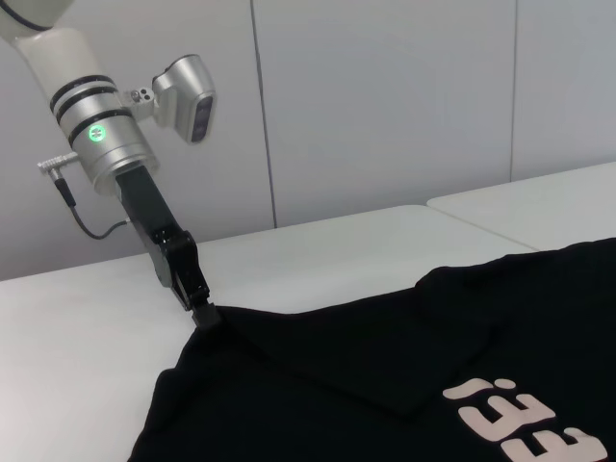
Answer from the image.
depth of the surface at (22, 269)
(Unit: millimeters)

roughly 778 millimeters

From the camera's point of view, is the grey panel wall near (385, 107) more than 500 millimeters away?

yes

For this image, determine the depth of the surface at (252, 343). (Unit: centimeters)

roughly 48.1 centimeters

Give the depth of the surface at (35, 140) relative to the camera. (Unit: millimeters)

roughly 737 millimeters

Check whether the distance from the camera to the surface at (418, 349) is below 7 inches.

no

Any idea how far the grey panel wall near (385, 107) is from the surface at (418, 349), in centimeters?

roughly 49.4 centimeters

